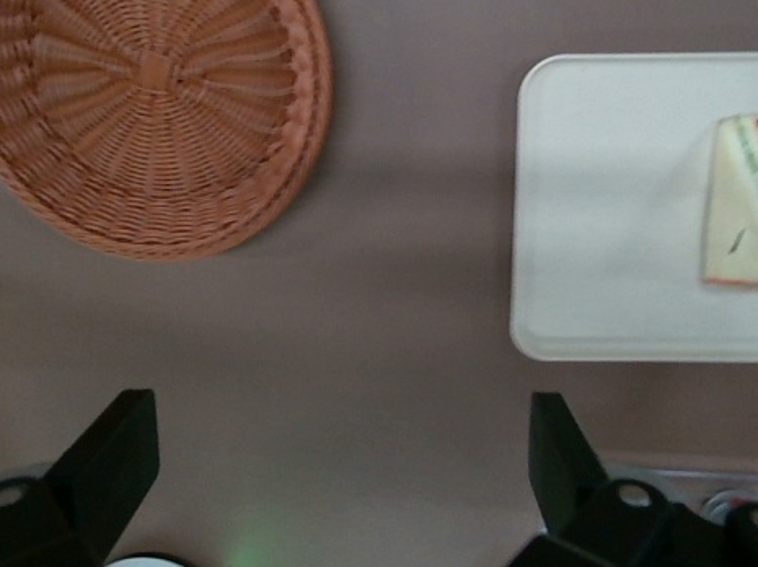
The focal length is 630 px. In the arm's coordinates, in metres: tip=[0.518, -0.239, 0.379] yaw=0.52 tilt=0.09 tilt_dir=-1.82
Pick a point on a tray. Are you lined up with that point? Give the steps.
Tray: pixel (603, 285)
Where the gripper would land: (408, 154)
Error right in the picture ≈ 0.169 m
Error up in the picture ≈ -0.116 m
Picture right, in the arm's axes = (cos(yaw), sin(yaw)) = (cos(0.52), sin(0.52)) = (0.868, 0.497)
Picture up, in the arm's axes = (-sin(yaw), cos(yaw)) = (-0.497, 0.868)
Move = error right × picture right + error up × picture up = 0.169 × (0.868, 0.497) + (-0.116) × (-0.497, 0.868) = (0.204, -0.017) m
New position = tip + move = (0.518, -0.239) + (0.204, -0.017) = (0.722, -0.256) m
Length of the move = √(0.204² + (-0.017)²) = 0.205 m
Lined up (within 0.02 m)? 0.205 ≥ 0.02, so no
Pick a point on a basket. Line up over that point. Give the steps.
Basket: pixel (137, 59)
Where the gripper would land: (408, 154)
Error right in the picture ≈ -0.217 m
Error up in the picture ≈ 0.079 m
Picture right, in the arm's axes = (cos(yaw), sin(yaw)) = (cos(0.52), sin(0.52)) = (0.868, 0.497)
Picture up, in the arm's axes = (-sin(yaw), cos(yaw)) = (-0.497, 0.868)
Move = error right × picture right + error up × picture up = -0.217 × (0.868, 0.497) + 0.079 × (-0.497, 0.868) = (-0.228, -0.039) m
New position = tip + move = (0.518, -0.239) + (-0.228, -0.039) = (0.290, -0.278) m
Length of the move = √((-0.228)² + (-0.039)²) = 0.231 m
Already lined up (within 0.02 m)? 0.231 ≥ 0.02, so no
